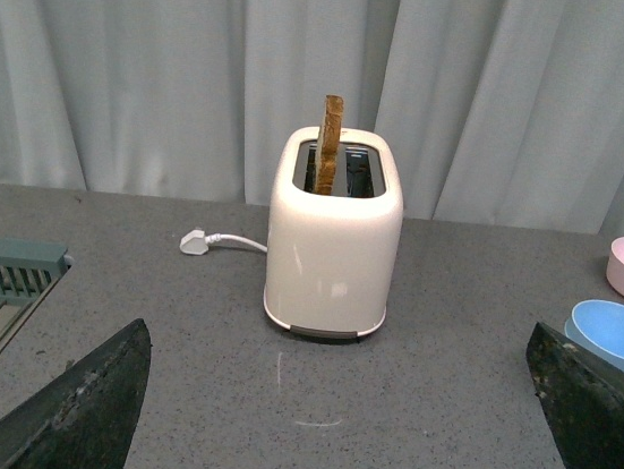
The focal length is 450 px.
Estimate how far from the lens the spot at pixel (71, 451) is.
2.7 inches
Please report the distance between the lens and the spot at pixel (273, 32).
24.0 inches
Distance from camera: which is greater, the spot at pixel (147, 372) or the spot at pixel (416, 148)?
The spot at pixel (416, 148)
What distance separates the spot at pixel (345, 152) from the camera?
20.8 inches
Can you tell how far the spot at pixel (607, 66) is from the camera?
24.1 inches
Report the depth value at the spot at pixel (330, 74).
24.7 inches
